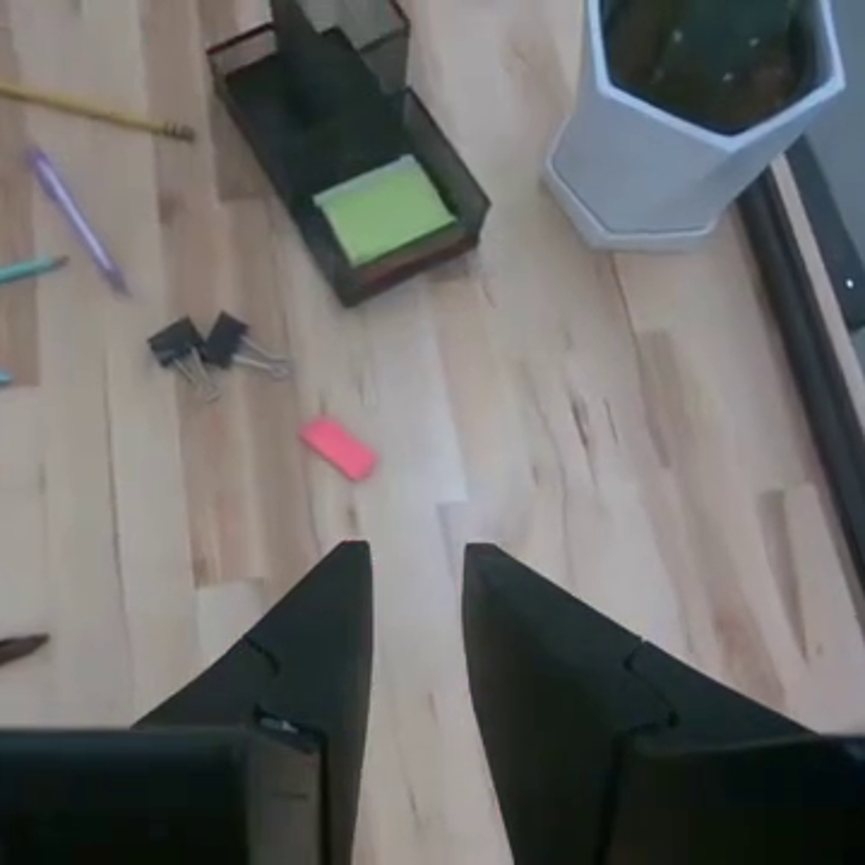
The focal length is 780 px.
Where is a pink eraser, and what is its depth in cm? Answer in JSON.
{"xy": [349, 455], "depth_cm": 49.3}
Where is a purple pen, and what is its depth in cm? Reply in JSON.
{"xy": [39, 159], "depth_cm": 55.4}
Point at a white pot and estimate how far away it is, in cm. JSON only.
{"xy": [647, 176], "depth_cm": 44.5}
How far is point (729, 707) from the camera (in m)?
0.062
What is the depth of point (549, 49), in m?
0.581
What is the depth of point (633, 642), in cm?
7.4
